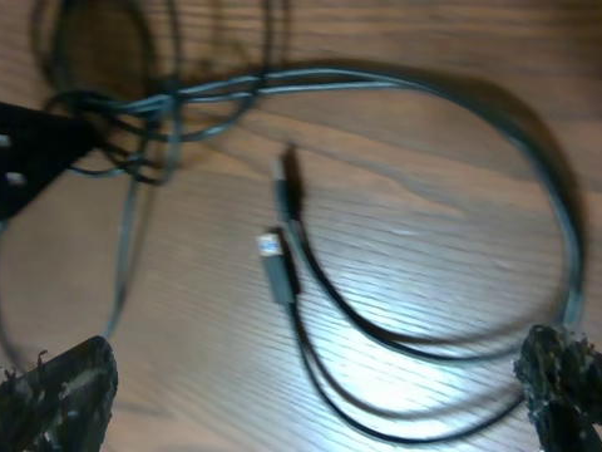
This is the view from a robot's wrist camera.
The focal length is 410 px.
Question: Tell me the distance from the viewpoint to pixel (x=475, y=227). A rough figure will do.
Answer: 18 cm

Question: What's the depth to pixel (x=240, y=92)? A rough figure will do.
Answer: 23 cm

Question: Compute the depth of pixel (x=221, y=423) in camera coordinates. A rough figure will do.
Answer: 27 cm

